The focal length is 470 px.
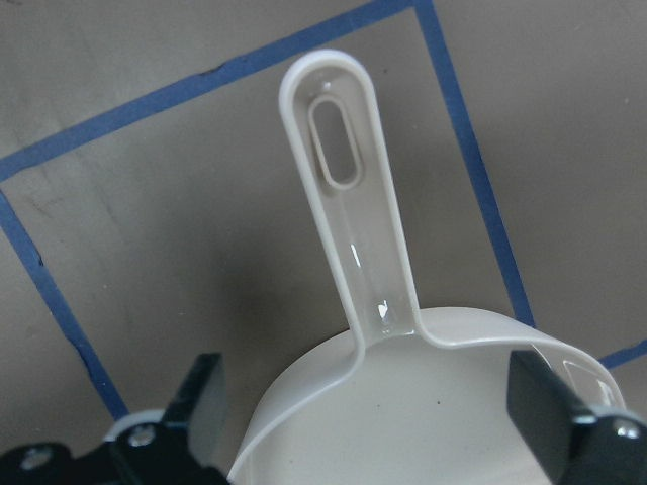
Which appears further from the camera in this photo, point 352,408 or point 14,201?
point 352,408

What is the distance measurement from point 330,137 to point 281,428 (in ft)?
0.560

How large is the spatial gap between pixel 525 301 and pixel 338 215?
12.2 centimetres

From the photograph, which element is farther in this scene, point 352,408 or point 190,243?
point 352,408

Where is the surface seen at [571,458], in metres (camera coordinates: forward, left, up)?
(0.080, -0.041, -0.037)

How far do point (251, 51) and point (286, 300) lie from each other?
0.132m

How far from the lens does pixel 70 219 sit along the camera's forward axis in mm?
246

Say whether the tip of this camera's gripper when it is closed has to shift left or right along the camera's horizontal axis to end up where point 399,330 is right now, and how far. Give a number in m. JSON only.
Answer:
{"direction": "right", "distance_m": 0.028}

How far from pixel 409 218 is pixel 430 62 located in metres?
0.082

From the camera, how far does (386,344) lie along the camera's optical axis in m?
0.274

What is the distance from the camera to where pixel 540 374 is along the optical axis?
0.124 m

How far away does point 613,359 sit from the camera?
289mm

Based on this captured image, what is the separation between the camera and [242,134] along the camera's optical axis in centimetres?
24.4

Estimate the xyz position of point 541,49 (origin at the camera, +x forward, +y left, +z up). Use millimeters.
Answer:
(247, -110, 101)

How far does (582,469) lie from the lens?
0.078m

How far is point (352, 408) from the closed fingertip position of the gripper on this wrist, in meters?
0.135

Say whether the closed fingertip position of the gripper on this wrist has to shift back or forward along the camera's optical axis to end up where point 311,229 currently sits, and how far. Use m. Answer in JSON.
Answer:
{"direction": "forward", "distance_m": 0.098}

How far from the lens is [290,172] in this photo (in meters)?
0.250

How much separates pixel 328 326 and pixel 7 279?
0.173 meters

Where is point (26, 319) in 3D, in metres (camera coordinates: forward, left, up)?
(0.255, 0.165, -0.042)

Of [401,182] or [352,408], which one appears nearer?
[401,182]

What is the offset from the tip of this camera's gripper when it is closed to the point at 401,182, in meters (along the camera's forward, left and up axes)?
(0.097, -0.027, 0.071)

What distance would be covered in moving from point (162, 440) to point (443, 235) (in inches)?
7.83

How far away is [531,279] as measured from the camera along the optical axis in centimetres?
27.3

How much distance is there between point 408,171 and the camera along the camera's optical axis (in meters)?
0.255
